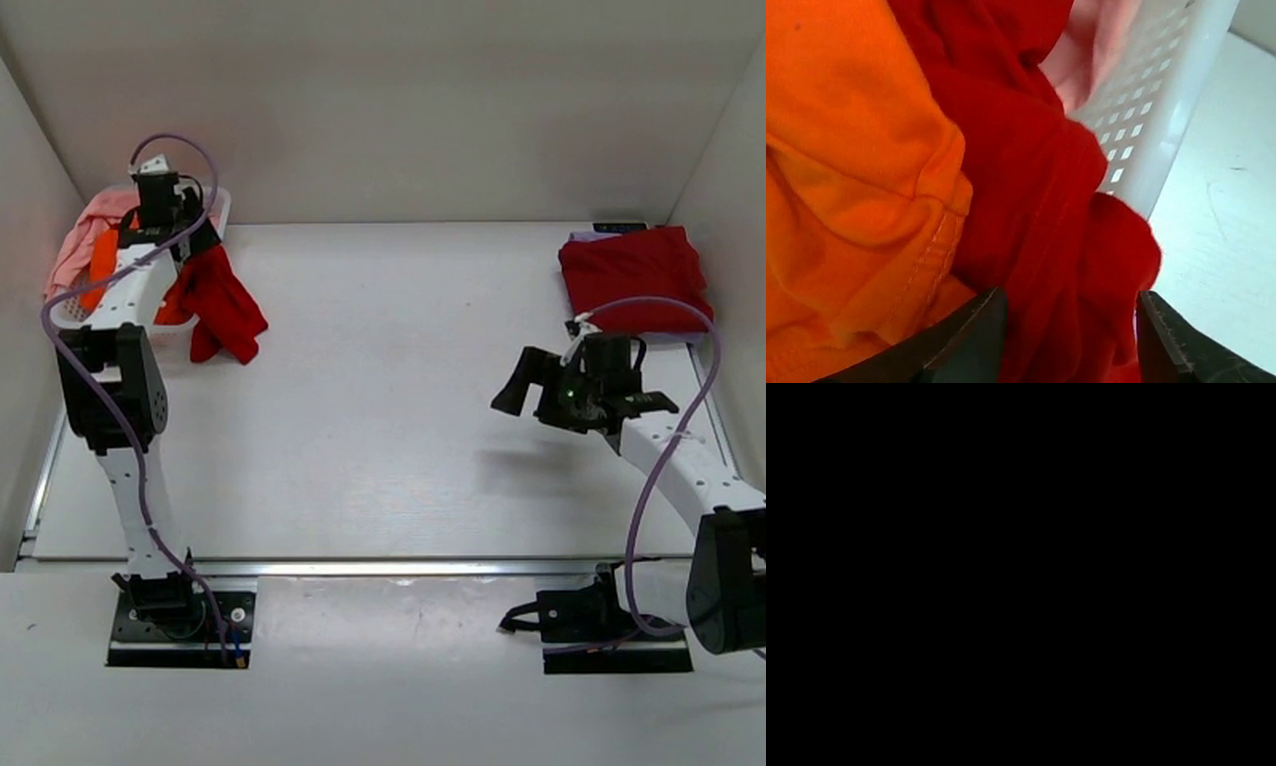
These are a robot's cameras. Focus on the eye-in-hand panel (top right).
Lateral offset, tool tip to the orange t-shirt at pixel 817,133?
left 8 cm
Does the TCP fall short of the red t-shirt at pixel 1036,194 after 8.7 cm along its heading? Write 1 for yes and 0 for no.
0
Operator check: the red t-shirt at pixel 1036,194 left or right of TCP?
left
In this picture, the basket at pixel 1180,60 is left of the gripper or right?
right
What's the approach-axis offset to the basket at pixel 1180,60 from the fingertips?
about 9 cm
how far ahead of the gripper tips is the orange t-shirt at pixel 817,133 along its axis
about 4 cm
